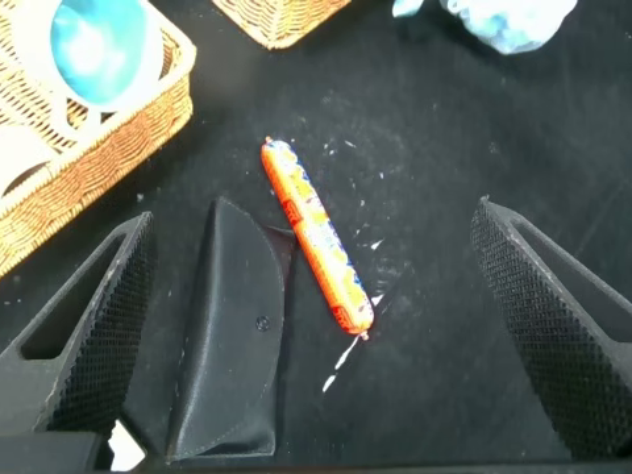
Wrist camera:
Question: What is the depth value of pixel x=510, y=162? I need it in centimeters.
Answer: About 42.7 centimeters

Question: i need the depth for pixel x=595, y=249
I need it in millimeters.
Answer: About 416 millimeters

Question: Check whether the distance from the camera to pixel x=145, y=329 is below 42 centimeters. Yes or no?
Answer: Yes

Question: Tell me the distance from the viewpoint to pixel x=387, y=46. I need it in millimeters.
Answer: About 438 millimeters

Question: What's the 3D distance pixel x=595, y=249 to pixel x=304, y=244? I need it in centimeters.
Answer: About 28.3 centimeters

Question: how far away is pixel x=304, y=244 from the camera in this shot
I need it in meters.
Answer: About 0.325 meters

